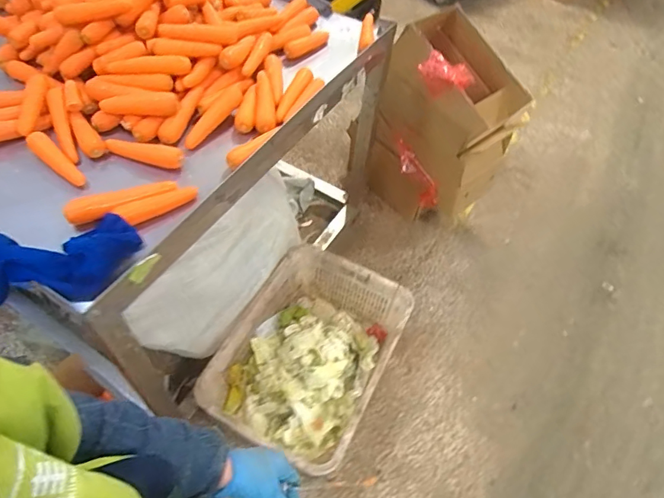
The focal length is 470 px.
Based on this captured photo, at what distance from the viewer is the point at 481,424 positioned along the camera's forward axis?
1587 mm

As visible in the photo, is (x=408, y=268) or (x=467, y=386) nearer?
(x=467, y=386)

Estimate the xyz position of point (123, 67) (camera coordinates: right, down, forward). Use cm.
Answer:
(-48.5, -42.2, 103.9)

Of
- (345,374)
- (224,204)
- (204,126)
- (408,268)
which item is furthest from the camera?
(408,268)

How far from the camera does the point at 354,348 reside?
5.329 feet

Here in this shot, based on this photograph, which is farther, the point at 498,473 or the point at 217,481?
the point at 498,473

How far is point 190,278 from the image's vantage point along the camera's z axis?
137.1 cm

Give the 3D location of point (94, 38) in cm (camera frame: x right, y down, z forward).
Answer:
(-57.2, -50.6, 107.2)

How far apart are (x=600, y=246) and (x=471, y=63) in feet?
3.354

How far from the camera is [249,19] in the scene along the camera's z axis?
48.78 inches

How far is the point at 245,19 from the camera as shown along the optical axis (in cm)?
123.8

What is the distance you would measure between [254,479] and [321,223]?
1570mm

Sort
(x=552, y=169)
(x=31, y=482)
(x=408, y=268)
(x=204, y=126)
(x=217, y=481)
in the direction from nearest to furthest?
1. (x=31, y=482)
2. (x=217, y=481)
3. (x=204, y=126)
4. (x=408, y=268)
5. (x=552, y=169)

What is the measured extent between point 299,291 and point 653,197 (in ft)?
5.832

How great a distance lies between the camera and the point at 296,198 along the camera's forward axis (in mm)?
2073

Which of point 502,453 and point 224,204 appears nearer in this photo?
point 224,204

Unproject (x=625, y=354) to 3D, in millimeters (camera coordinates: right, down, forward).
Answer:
(1080, 386, 1788)

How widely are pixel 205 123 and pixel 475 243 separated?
4.667 ft

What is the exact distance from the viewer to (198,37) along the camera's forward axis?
1.105 meters

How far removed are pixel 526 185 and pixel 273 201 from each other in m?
1.408

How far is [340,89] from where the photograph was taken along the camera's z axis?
3.962ft

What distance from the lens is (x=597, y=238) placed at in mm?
2116

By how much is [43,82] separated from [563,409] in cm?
184.0
